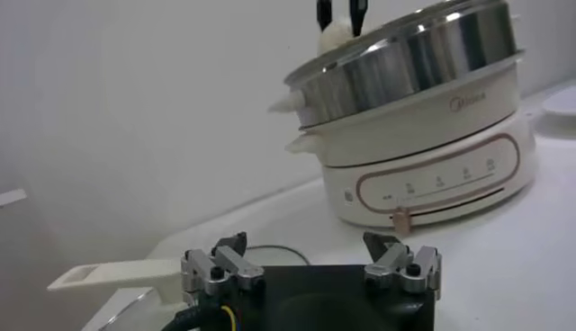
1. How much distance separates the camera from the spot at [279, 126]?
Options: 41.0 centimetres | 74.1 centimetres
74.1 centimetres
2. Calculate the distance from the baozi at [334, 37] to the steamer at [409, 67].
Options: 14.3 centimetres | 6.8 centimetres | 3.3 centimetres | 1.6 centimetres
14.3 centimetres
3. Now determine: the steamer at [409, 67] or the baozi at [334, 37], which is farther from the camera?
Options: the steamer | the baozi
the baozi
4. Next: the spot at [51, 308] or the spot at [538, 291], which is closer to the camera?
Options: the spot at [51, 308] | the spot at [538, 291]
the spot at [538, 291]
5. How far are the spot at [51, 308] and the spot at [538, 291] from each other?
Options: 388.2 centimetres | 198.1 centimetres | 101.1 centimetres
101.1 centimetres
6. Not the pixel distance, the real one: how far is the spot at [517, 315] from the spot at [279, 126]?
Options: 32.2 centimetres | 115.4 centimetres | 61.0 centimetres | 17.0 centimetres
61.0 centimetres
